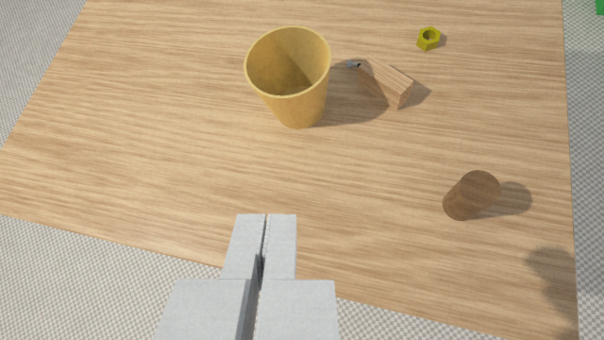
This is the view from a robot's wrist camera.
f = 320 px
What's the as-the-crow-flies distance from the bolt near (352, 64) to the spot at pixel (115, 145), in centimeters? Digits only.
33.4

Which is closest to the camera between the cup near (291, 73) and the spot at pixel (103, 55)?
cup near (291, 73)

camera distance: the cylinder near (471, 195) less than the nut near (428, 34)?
Yes

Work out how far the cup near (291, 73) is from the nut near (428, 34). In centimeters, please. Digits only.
18.8

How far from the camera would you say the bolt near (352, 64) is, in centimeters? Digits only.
41.6

